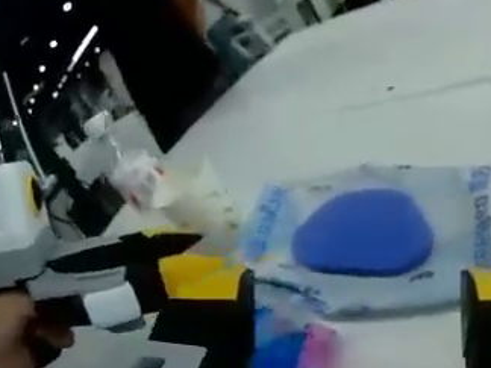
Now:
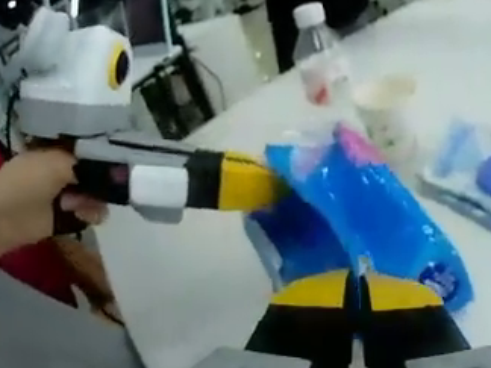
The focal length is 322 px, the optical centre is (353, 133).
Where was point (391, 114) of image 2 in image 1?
[181, 209]
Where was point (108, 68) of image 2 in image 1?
moved
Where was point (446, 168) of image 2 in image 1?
[259, 249]
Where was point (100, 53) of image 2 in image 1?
moved
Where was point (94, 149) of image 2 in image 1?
moved
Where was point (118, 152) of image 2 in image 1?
moved
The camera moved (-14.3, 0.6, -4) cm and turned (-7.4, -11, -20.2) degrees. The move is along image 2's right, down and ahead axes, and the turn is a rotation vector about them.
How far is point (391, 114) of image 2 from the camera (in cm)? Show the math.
Match in image 1: (181, 209)
Lens distortion: too large to triangulate
Estimated depth ≈ 31.0 cm
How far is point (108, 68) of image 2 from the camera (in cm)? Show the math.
Match in image 1: it moved, so can't triangulate
Estimated depth ≈ 14.3 cm
